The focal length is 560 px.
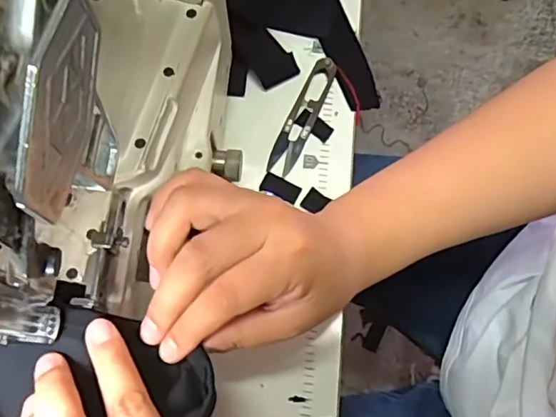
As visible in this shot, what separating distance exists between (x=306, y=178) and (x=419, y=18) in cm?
127.4

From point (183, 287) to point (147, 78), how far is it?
122 mm

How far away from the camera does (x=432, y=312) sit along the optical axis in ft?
1.84

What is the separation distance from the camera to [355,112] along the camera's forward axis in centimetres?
44.1

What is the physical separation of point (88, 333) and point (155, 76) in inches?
5.59

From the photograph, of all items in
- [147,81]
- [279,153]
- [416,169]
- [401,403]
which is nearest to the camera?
[147,81]

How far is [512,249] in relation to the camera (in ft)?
1.57

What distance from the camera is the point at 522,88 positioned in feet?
1.22

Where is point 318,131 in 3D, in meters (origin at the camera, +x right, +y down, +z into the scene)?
(0.032, -0.060, 0.435)

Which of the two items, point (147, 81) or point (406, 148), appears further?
point (406, 148)

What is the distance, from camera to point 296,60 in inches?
17.93

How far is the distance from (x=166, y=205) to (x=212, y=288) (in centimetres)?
4.7

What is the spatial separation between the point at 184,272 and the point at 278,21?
279mm

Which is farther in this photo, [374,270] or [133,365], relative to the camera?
[374,270]

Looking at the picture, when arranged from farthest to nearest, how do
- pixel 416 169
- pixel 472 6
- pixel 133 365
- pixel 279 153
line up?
pixel 472 6, pixel 279 153, pixel 416 169, pixel 133 365

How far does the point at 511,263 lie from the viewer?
1.518 feet

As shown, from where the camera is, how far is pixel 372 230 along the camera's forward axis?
32.3 centimetres

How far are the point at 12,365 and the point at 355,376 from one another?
93.7cm

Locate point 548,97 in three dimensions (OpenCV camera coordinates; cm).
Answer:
(17.1, -7.0, 35.3)

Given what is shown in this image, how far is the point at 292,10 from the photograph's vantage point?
18.32 inches

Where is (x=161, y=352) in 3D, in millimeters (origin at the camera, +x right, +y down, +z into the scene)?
(-58, 72, 279)

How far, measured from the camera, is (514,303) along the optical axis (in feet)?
1.36

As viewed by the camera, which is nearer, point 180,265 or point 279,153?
point 180,265
